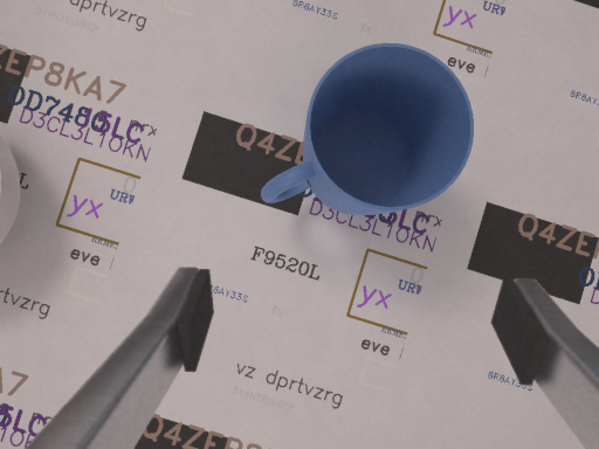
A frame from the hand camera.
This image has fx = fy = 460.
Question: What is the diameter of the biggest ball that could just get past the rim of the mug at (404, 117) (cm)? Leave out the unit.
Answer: 8.7

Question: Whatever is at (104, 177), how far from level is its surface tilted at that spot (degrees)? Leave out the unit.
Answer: 0

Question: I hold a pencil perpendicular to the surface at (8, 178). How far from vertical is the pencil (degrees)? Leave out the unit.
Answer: 85

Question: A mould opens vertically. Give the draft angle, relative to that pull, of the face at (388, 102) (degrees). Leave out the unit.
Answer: 3

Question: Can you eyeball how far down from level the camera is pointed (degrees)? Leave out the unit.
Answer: 87

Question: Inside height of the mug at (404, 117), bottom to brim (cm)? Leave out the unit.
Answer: 11.1

